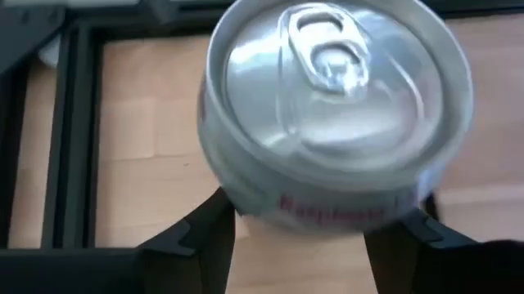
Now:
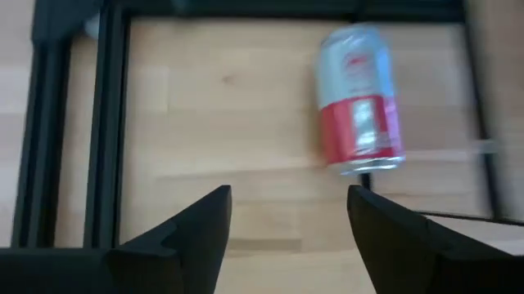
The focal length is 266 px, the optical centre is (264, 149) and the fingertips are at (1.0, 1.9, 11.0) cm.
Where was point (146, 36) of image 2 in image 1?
[124, 63]
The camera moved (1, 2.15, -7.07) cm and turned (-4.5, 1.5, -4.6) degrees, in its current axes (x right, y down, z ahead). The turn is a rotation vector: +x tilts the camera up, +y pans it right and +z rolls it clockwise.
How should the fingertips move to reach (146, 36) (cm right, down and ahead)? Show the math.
Match in image 1: (124, 63)
Lens distortion: small
With the camera's turn undone = (124, 63) rotated by (4.5, -1.5, 4.6) degrees = (119, 26)
Shift in x = 119 − 146 = -27 px
Pixels from centre = 119 − 264 = -145 px
Depth = (focal length × move right − pixels from centre × move ahead) / shift = (266 × 1 − (-145) × (-7.07)) / (-27) = (266 − 1025.15) / (-27) = -759.15 / (-27) = 28.1 cm
Right of the camera ≈ -12.6 cm
Down from the camera ≈ -12.1 cm
Offset = (right, down, depth) − fingertips = (-12.6, -12.1, 28.1) − (1.0, 1.9, 11.0) = (-13.6, -14.0, 17.1) cm
If I closed now, would that point be between the fingertips? no
